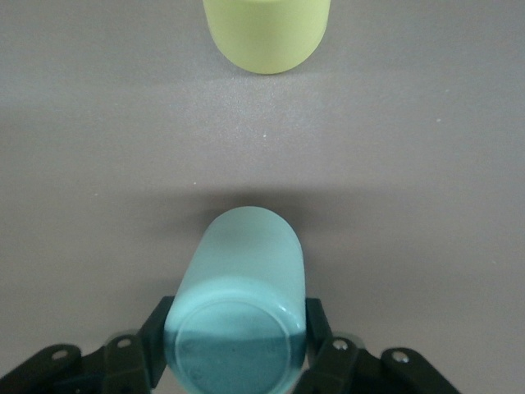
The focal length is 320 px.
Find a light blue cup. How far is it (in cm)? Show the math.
Location: (235, 324)
Edges: (174, 300), (303, 300)
Size in the image = 303 − 174 = 129 px
Physical size ≈ 5.0 cm
Distance from the camera = focal length × physical size ÷ size in the image = 320 × 5.0 ÷ 129 = 12.4 cm
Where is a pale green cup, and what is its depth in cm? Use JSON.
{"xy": [265, 36], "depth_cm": 15.4}
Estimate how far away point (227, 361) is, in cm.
11.6
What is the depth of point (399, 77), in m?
0.20
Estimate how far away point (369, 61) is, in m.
0.20
